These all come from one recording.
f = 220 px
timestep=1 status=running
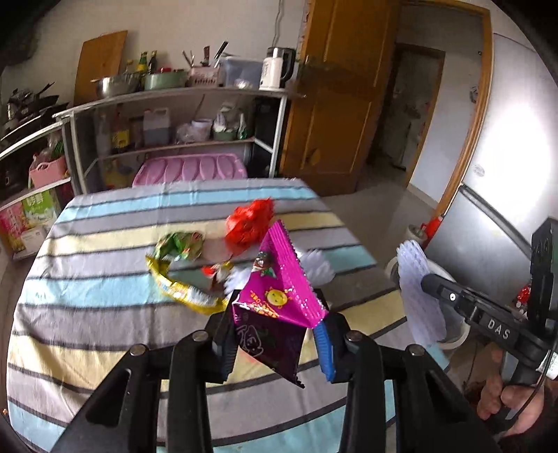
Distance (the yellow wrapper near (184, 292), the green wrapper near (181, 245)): 67 mm
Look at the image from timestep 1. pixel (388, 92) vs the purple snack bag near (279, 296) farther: pixel (388, 92)
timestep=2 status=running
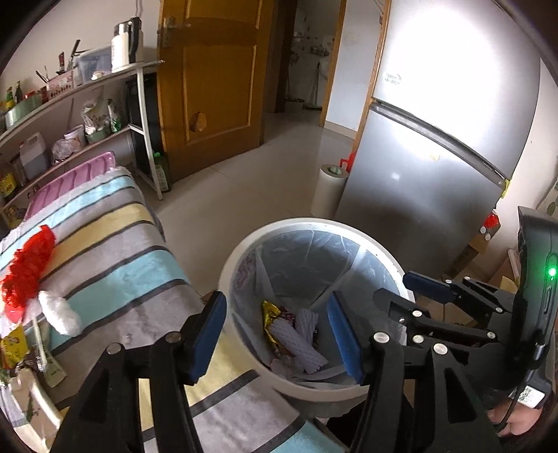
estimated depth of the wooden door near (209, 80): 910 mm
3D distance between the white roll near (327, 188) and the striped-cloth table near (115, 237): 845 mm
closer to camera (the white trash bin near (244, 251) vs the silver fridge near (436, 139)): the white trash bin
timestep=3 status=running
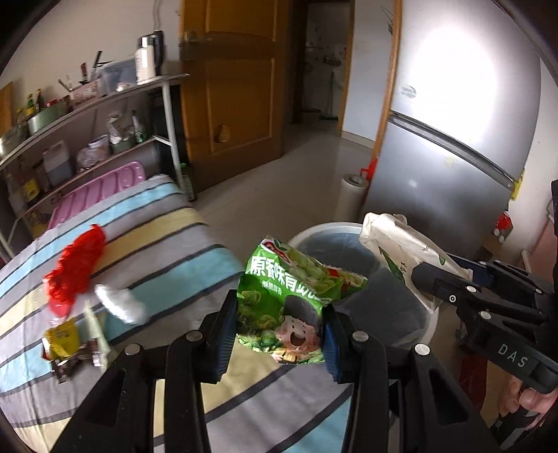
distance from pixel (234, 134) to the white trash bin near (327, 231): 1140 mm
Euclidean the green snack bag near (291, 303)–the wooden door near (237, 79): 1329 mm
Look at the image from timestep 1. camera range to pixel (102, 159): 819 mm
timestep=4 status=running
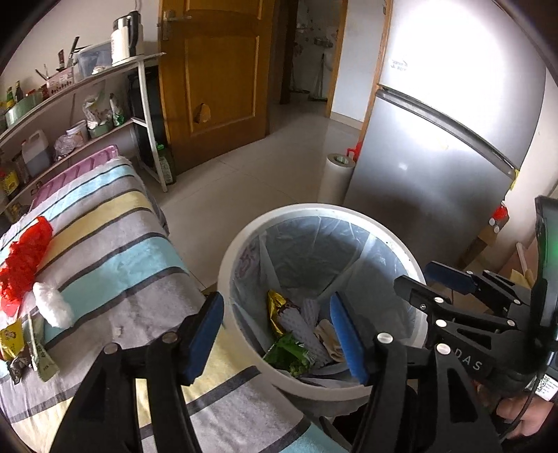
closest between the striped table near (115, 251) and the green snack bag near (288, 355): the striped table
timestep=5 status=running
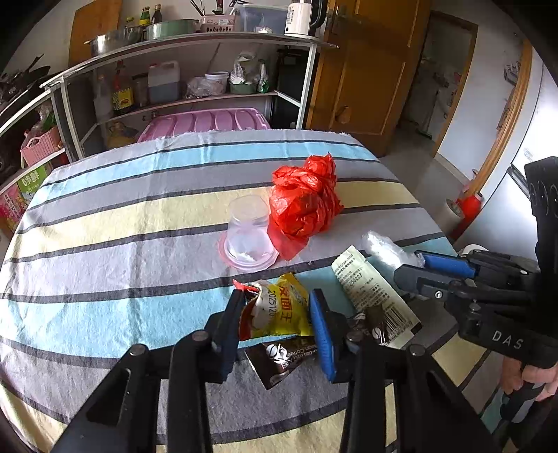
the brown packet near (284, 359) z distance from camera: 98 mm
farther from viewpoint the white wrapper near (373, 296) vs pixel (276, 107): pixel (276, 107)
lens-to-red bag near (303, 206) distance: 140 mm
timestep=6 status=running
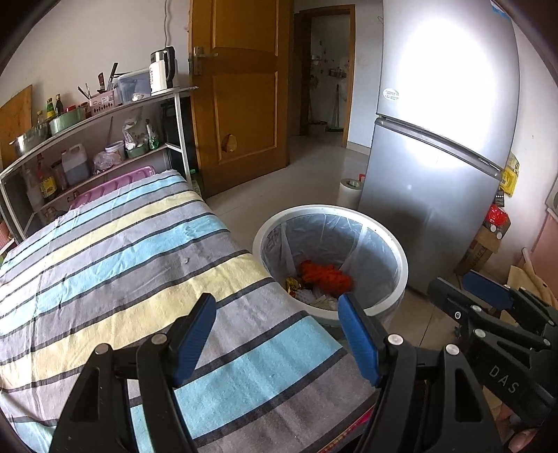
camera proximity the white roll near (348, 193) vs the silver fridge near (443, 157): the silver fridge
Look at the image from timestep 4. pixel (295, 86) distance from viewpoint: 2464 mm
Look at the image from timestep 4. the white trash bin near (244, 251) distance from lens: 246 mm
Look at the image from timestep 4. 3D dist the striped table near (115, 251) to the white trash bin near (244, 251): 144 mm
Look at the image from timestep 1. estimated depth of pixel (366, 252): 339 mm
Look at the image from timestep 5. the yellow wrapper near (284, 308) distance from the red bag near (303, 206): 68 mm
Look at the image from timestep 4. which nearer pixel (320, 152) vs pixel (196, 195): pixel (196, 195)
